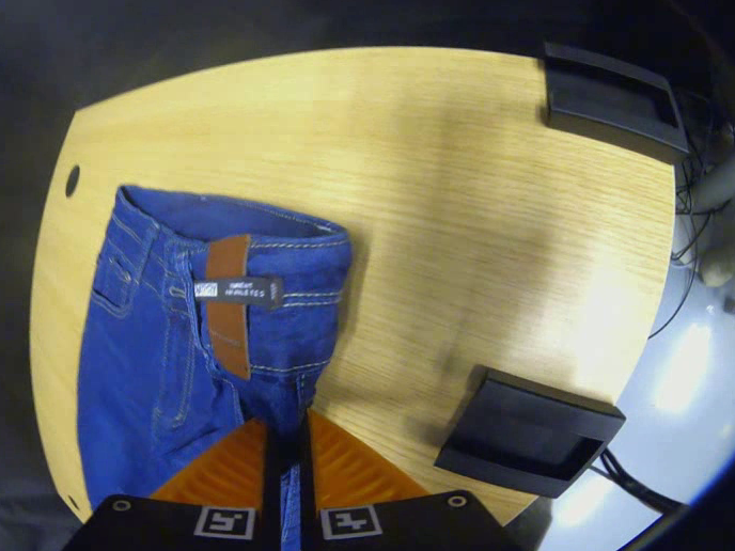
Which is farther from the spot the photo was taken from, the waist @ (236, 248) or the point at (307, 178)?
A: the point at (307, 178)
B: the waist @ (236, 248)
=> A
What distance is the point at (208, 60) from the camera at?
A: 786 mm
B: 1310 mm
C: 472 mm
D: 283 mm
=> C
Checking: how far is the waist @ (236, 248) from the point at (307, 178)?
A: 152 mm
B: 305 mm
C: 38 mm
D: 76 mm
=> D
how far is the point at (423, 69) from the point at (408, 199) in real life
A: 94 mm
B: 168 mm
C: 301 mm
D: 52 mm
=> A
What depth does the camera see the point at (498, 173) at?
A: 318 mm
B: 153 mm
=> B
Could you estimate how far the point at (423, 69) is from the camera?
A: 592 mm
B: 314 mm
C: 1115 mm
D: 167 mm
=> D
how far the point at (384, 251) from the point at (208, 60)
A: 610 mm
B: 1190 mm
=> A
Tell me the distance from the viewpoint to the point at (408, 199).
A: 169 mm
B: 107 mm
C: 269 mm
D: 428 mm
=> A
